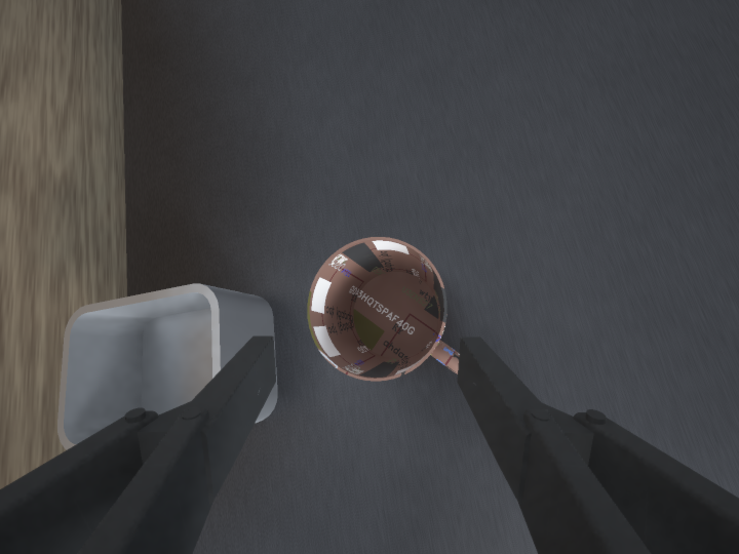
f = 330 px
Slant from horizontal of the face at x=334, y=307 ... 83 deg
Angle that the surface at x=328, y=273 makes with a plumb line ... 3 deg
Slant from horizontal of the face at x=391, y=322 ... 0 deg
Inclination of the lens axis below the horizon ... 71 deg
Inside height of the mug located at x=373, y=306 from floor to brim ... 7.2 cm
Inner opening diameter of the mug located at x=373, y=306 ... 9.0 cm
